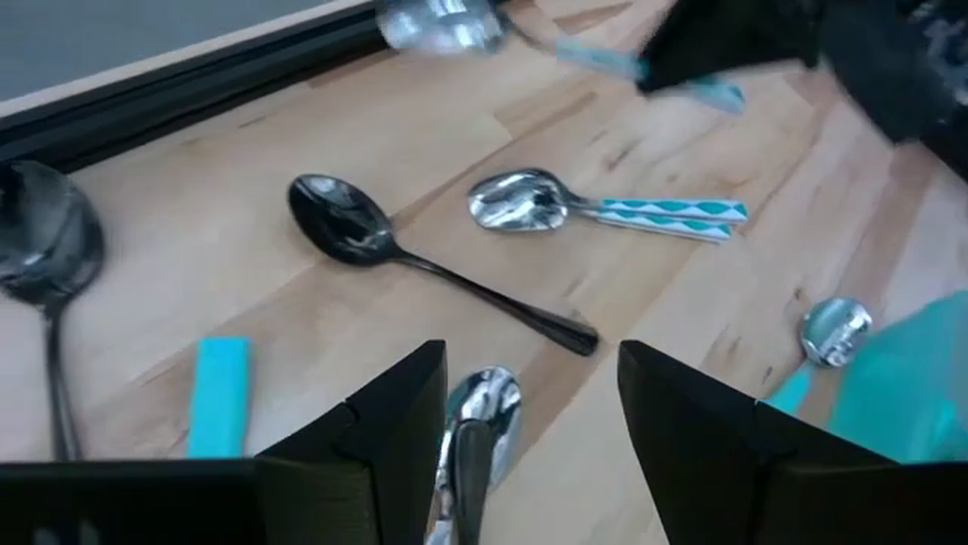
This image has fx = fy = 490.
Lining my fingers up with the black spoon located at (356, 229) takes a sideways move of 7.2 cm left.
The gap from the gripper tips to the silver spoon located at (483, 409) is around 10.7 cm.
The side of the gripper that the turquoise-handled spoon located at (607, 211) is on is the right.
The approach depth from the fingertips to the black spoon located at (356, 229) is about 12.4 cm.
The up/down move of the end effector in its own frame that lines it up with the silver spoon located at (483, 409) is 6.9 cm down.
